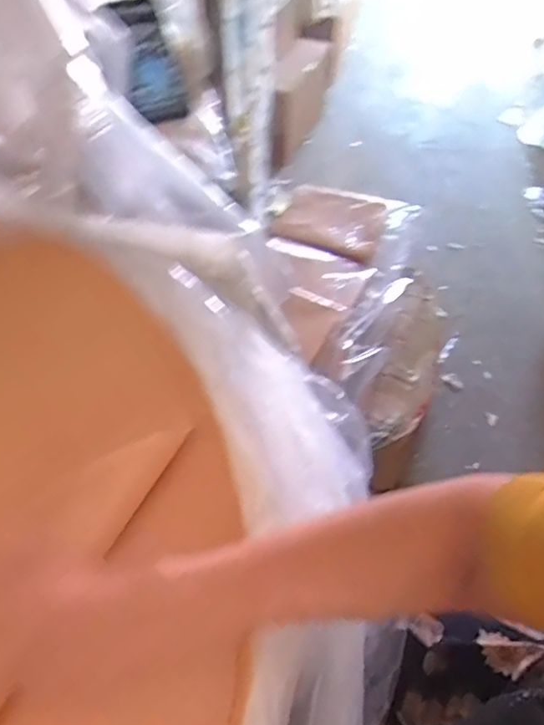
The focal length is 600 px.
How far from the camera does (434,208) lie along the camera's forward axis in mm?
1514

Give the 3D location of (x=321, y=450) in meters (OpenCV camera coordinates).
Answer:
(0.044, 0.078, 0.531)

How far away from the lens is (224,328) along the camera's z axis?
52.9cm

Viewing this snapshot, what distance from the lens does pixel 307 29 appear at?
5.523 feet

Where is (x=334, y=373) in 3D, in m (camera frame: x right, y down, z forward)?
(0.099, 0.017, 0.939)

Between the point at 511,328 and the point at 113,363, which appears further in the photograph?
the point at 511,328

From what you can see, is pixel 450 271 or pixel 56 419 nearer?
pixel 56 419

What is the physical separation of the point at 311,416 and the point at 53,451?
0.284 m

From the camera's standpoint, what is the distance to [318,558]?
14.19 inches

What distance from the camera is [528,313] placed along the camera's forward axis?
1.309 m

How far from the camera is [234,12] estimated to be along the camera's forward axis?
110.1cm

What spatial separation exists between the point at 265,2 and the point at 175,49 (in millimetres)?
650

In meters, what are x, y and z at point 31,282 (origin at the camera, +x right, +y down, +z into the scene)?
(-0.254, -0.085, 0.633)

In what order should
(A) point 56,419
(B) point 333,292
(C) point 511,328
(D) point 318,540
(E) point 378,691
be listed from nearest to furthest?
(D) point 318,540 → (E) point 378,691 → (A) point 56,419 → (B) point 333,292 → (C) point 511,328

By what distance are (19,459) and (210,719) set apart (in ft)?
1.130

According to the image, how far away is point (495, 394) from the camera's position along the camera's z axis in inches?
46.88

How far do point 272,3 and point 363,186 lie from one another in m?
0.718

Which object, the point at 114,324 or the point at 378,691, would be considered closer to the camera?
the point at 378,691

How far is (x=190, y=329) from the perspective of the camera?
0.537 m

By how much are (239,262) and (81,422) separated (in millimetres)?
248

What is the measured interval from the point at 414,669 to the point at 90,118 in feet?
1.692

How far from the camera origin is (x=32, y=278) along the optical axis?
0.633 meters

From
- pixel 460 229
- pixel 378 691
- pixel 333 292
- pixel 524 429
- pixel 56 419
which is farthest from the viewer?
pixel 460 229
